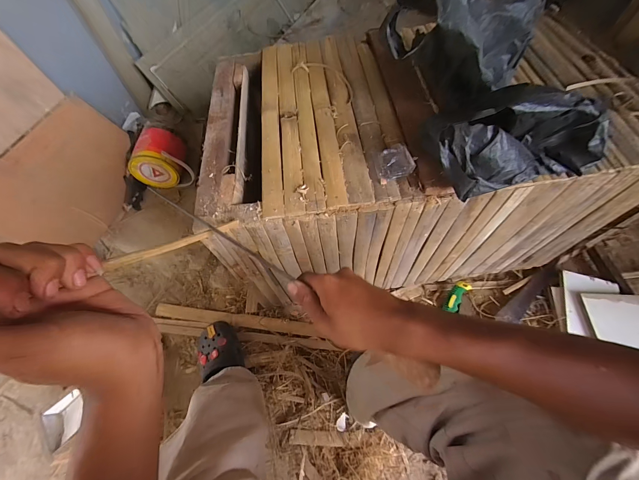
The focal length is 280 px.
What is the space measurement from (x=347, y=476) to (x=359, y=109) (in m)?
0.76

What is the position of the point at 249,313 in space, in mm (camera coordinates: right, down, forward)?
(-196, 204, 779)

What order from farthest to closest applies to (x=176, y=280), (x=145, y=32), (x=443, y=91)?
(x=145, y=32) > (x=176, y=280) > (x=443, y=91)

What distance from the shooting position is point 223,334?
0.72 meters

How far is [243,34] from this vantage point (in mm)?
1319

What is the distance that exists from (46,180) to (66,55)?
0.43 metres

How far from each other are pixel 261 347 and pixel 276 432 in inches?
7.81

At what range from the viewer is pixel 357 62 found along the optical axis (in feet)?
1.91

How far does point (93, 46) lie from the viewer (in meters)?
0.95

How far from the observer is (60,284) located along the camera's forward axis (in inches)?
7.39

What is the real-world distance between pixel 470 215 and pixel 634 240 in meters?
0.74

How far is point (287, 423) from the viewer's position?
0.68 m

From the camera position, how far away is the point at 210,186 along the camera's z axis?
0.46 m

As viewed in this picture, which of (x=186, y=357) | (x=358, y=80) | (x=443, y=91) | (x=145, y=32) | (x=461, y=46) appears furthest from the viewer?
(x=145, y=32)

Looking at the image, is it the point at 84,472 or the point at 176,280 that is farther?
the point at 176,280

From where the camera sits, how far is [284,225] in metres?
0.43

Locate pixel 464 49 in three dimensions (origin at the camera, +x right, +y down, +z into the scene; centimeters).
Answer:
(19.8, -26.0, 38.0)

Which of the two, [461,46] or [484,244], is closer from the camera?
[461,46]

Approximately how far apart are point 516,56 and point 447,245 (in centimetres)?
32.2

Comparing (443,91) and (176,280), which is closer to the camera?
(443,91)

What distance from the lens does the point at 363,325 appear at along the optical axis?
268 mm

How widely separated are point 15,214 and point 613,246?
1.70 meters

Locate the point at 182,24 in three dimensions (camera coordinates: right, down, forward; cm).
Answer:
(-55.1, -86.8, 112.4)
